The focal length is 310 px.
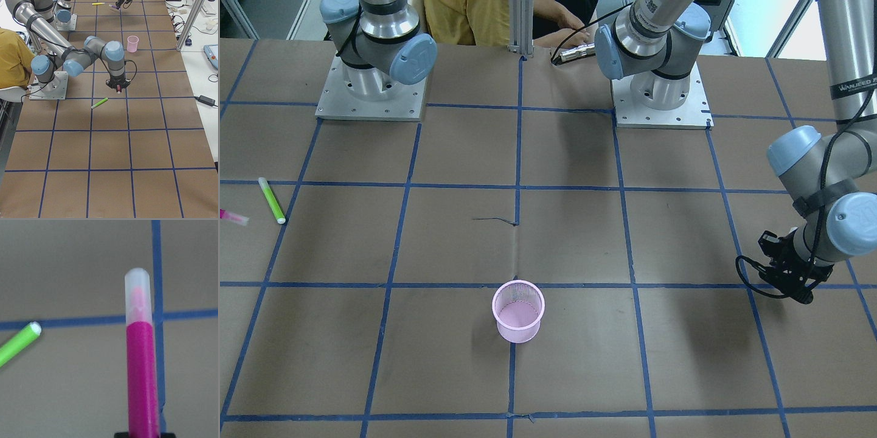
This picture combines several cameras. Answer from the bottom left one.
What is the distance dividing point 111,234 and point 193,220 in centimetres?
9.4

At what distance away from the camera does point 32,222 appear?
0.335 m

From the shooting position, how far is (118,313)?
13.79 inches

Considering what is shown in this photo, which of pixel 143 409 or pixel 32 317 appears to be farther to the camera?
pixel 32 317

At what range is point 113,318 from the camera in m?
0.350

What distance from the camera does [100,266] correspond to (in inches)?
13.55

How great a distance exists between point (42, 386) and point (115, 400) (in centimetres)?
8.6

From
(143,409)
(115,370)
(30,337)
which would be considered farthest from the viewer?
(115,370)

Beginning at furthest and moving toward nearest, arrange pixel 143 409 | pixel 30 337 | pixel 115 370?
pixel 115 370
pixel 30 337
pixel 143 409

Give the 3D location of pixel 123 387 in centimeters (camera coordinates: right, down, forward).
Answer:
(1.7, 6.9, 35.9)

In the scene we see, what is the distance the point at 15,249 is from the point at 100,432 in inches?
8.96

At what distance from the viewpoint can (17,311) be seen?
342 mm

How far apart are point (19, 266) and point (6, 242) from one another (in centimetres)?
2.8

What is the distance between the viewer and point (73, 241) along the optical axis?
0.340 m

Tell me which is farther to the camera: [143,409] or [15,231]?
[15,231]

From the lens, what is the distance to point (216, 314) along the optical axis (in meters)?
0.358

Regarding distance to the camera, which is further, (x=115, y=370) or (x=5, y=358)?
(x=115, y=370)

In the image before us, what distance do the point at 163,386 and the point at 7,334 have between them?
0.614ft

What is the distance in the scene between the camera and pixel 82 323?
0.348 meters

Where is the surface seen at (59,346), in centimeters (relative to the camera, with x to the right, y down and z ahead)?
(-5.6, 2.0, 34.9)

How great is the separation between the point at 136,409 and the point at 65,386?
0.217 m

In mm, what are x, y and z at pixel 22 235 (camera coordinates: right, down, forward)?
(-91, -100, 335)

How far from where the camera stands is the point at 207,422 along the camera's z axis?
0.371m
